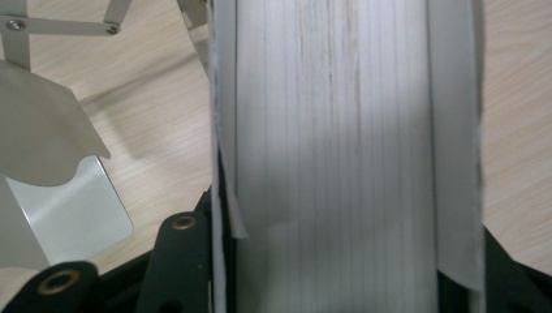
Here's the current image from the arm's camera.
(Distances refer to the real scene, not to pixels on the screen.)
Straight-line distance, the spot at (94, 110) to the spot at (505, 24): 43cm.
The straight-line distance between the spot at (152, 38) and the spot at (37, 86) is 11cm.
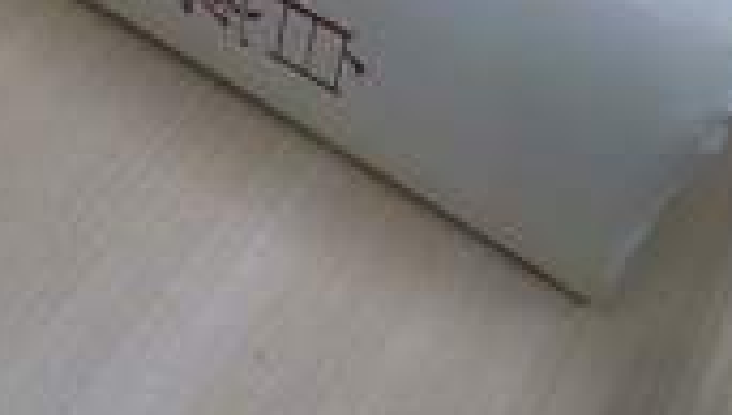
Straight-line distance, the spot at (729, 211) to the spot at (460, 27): 5cm.
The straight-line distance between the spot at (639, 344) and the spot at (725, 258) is 2cm.
